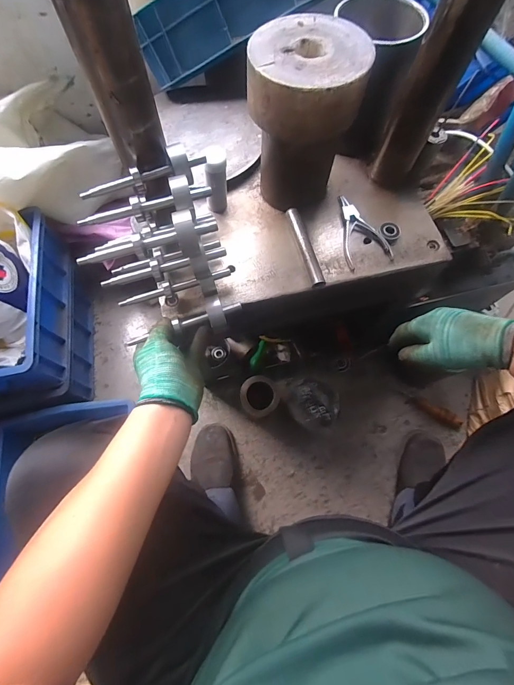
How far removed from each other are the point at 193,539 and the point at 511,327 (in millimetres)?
453

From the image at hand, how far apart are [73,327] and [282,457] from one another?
60.8 cm

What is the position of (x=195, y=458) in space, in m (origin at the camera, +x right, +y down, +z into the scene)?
(-0.146, 0.267, 0.815)

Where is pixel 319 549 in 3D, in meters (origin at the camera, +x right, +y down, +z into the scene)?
(0.069, 0.231, 0.411)

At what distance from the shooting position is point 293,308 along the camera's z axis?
2.939ft

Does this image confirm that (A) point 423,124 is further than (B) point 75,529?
Yes

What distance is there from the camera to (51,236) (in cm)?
77.9

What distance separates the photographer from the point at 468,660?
283 mm

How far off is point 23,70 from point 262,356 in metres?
0.968

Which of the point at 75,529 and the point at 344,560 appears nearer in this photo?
the point at 75,529

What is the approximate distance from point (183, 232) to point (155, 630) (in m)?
0.426

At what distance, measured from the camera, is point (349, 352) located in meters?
0.895

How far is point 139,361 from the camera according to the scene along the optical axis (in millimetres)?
399

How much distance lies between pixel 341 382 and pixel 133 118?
0.751m

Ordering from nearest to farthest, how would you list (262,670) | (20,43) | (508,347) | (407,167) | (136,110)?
(262,670) → (136,110) → (508,347) → (407,167) → (20,43)

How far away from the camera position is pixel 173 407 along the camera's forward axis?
37.3 cm

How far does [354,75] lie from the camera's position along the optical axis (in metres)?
0.348

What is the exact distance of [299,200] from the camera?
525 mm

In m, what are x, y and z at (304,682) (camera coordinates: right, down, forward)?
(0.033, 0.246, 0.275)

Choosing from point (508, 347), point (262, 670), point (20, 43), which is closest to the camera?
point (262, 670)

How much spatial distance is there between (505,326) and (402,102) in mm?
336

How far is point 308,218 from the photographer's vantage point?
549 mm

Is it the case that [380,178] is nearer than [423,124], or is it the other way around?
[423,124]
